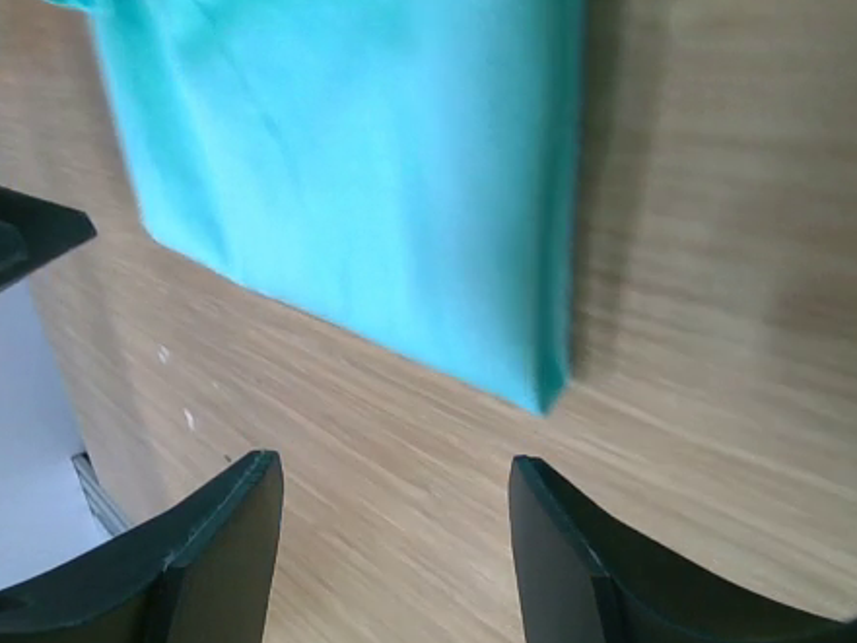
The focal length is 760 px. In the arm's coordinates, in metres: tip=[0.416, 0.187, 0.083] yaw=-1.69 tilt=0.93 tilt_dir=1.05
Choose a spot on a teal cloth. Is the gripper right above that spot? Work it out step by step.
Teal cloth: at (344, 86)
Spot straight below the gripper: (605, 361)
Offset right in the picture ≈ -0.068 m
Offset up in the picture ≈ 0.056 m
Picture right, in the arm's axes = (cos(yaw), sin(yaw)) = (cos(-1.69), sin(-1.69)) = (-0.119, -0.993)
Picture up, in the arm's axes = (-sin(yaw), cos(yaw)) = (0.993, -0.119)
Move = offset right * picture right + offset up * picture up = -0.068 * (-0.119, -0.993) + 0.056 * (0.993, -0.119) = (0.064, 0.061) m
Goal = tip + move = (0.416, 0.187) + (0.064, 0.061) = (0.480, 0.248) m
Length of the move = sqrt(0.064^2 + 0.061^2) = 0.088 m
Lined up (within 0.02 m)? 0.088 >= 0.02, so no
